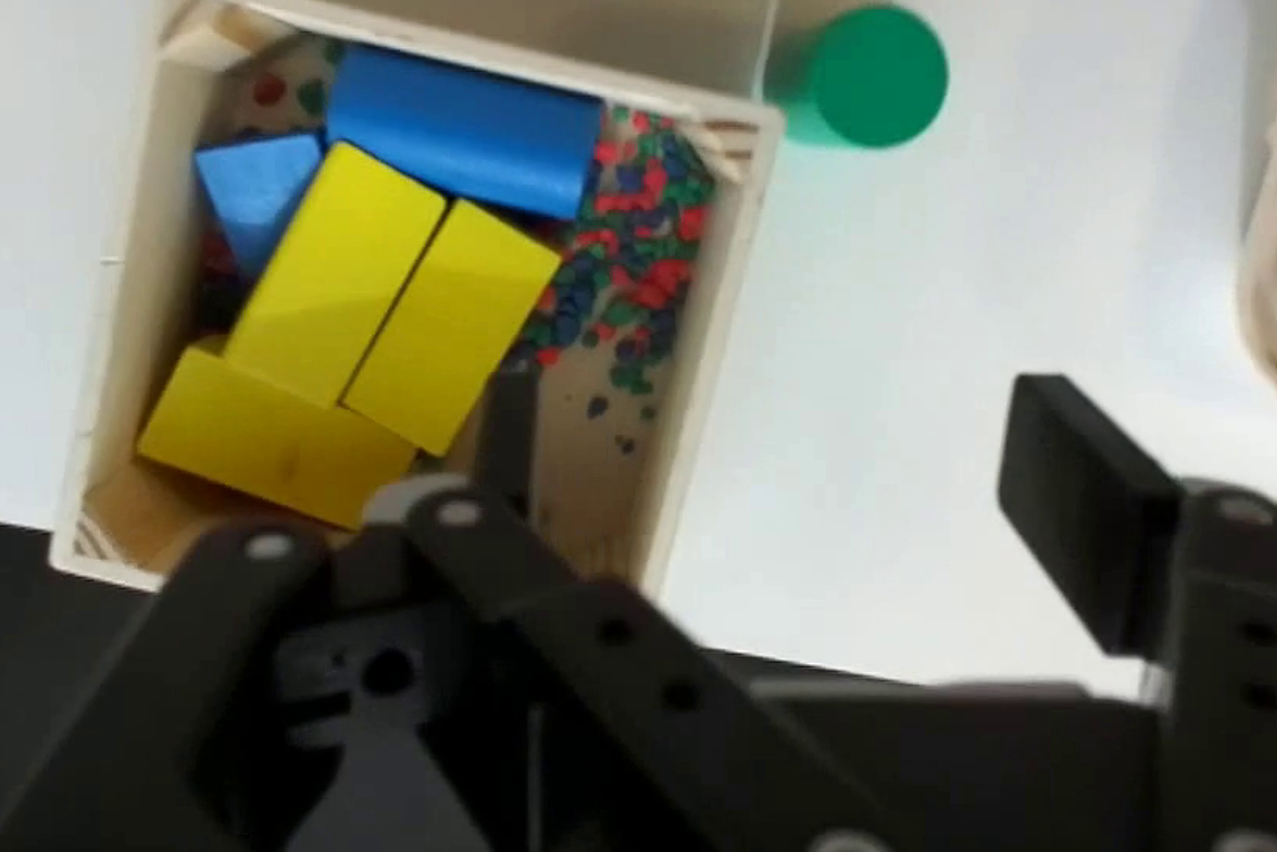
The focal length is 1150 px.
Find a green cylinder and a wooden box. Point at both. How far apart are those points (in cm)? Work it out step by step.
Green cylinder: pixel (879, 77), depth: about 27.0 cm
Wooden box: pixel (699, 354), depth: about 26.6 cm
Difference in the image plane: about 7.8 cm
Depth difference = 27.0 - 26.6 = 0.4 cm
Total distance = sqrt(difference in the image plane^2 + depth difference^2) = sqrt(7.8^2 + 0.4^2) = 7.8 cm
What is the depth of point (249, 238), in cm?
27.8
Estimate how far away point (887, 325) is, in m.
0.30
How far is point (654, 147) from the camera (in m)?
0.29
